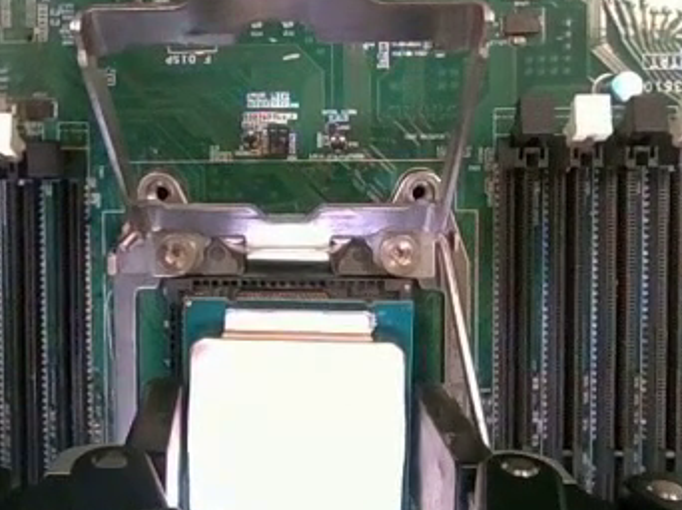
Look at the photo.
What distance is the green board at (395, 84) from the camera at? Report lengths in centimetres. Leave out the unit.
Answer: 16.7
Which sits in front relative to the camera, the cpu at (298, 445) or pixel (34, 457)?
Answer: cpu at (298, 445)
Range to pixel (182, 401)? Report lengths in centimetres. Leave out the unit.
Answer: 14.4
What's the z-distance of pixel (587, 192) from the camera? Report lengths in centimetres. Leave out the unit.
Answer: 16.7
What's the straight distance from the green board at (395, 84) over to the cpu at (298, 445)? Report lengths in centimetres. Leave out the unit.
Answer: 7.6
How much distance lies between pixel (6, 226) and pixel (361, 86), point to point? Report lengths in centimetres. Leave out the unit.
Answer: 8.2
